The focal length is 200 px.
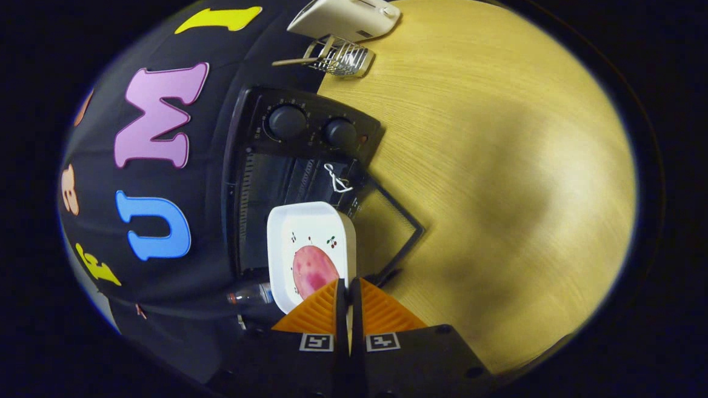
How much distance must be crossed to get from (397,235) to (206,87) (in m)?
0.621

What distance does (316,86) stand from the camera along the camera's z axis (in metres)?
0.514

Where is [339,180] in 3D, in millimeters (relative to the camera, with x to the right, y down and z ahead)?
(-17, -26, 243)

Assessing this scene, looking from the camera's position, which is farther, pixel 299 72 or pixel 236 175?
pixel 299 72

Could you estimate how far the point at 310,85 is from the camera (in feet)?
1.653

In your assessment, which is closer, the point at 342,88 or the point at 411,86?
the point at 411,86

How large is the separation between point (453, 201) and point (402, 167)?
0.079 m

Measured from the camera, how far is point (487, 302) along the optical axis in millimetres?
140

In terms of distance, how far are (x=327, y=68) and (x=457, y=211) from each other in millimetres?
331

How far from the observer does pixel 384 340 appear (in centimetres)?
6.1

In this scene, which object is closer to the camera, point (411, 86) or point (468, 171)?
point (468, 171)

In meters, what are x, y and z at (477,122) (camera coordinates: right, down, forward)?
(0.124, -0.088, 0.157)

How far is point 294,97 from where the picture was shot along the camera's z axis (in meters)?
0.157

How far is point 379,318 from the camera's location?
0.087 meters

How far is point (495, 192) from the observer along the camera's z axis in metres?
0.149

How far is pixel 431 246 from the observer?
20.1 centimetres

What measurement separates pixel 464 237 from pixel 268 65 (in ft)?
2.106
